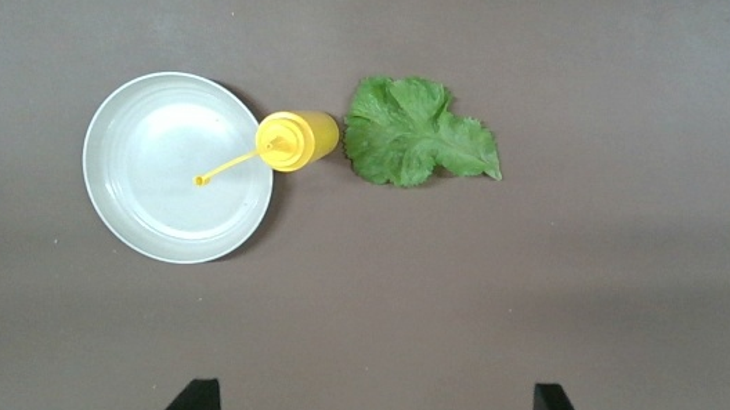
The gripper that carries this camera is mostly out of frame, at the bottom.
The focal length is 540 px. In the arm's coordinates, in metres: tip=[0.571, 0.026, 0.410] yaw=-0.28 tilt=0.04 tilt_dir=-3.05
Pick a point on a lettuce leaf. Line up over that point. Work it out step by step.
Lettuce leaf: at (418, 133)
Going straight down, the gripper lands at: (417, 206)
Offset right in the image ≈ 0.002 m
Offset up in the image ≈ 0.077 m
Image right, in the arm's axes = (cos(yaw), sin(yaw)) = (cos(-0.28), sin(-0.28)) = (0.961, -0.276)
Image up, in the arm's axes = (-sin(yaw), cos(yaw)) = (0.276, 0.961)
Move = offset right × image right + offset up × image up = 0.002 × (0.961, -0.276) + 0.077 × (0.276, 0.961) = (0.023, 0.073) m
Target = tip + move = (0.571, 0.026) + (0.023, 0.073) = (0.594, 0.099) m
Length of the move = √(0.023² + 0.073²) = 0.077 m
Lined up before the move (within 0.02 m)? 0.077 ≥ 0.02, so no
